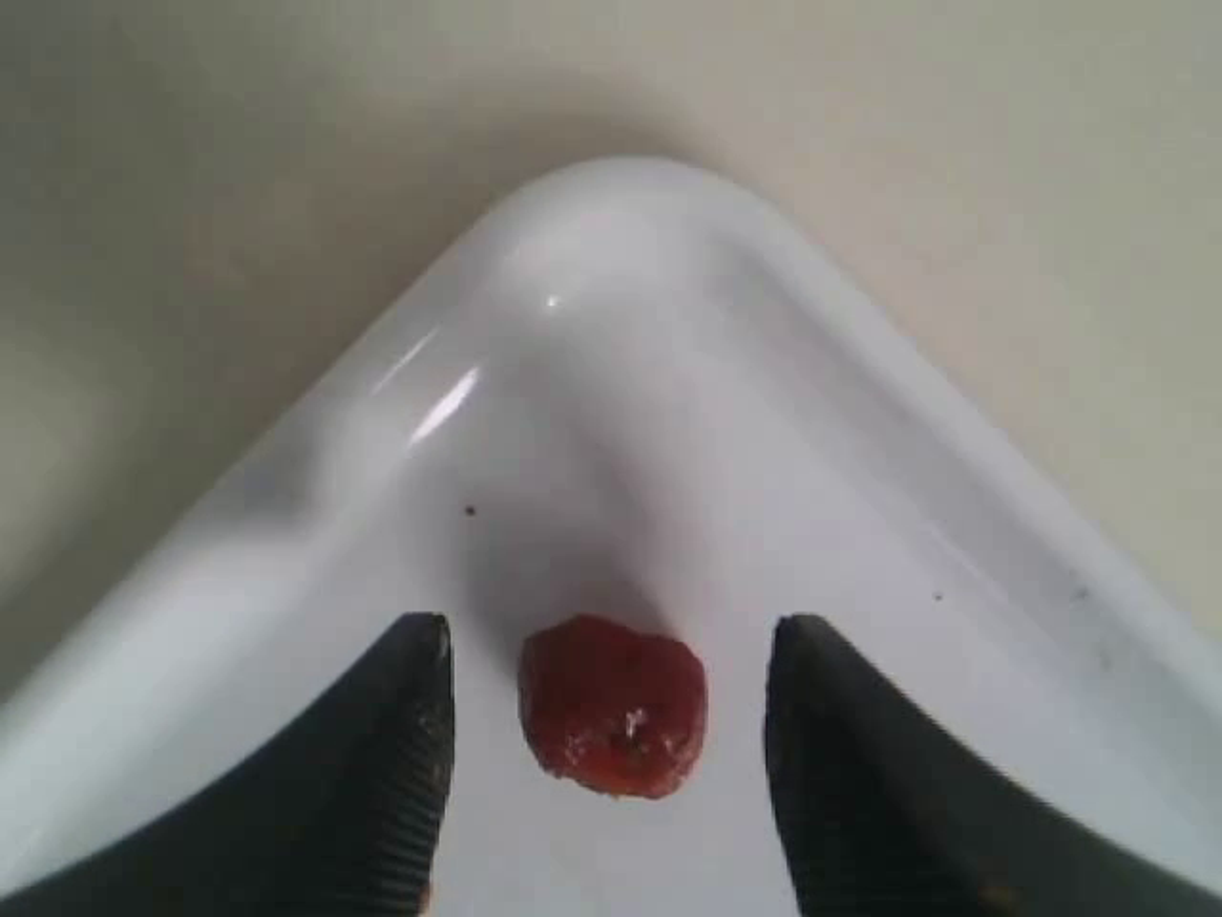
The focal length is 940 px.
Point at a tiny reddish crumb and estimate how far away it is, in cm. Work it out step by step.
Position in the image: (613, 698)
Opposite edges: (519, 682), (703, 734)
Span in pixels = √((703 − 519)² + (734 − 682)²) = 191 px
Physical span ≈ 2.7 cm
Distance = focal length × physical span / span in pixels = 940 × 2.7 / 191 = 13.3 cm
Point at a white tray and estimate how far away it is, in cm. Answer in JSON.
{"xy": [680, 425], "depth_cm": 14.2}
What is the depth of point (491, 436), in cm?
14.3
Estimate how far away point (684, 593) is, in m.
0.143
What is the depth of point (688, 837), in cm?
14.5
